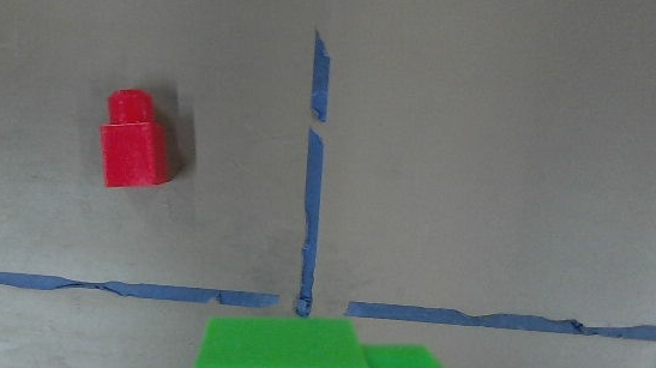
Input: Need to know how long the red block at column 134, row 157 is before moving on. [inches] Tell me briefly.
Output: 2.2 in or so.
Input: What does the red block at column 134, row 157 measure across (inches)? Tell me briefly.
Output: Just about 1.4 in.
Input: What distance separates the red block at column 134, row 157 from the camera (inches)? Tell me briefly.
Output: Roughly 13.0 in.
